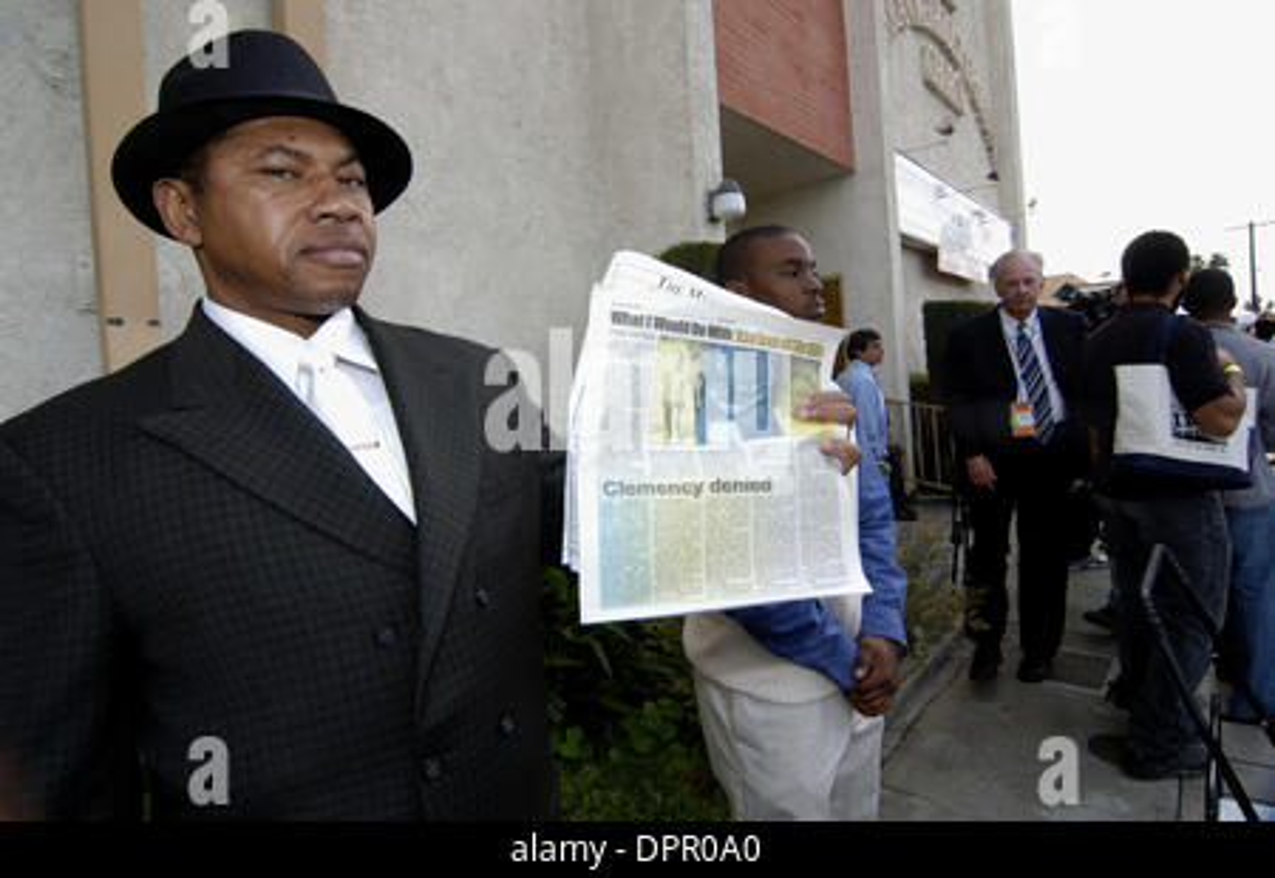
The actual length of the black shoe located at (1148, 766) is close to 0.30 meters.
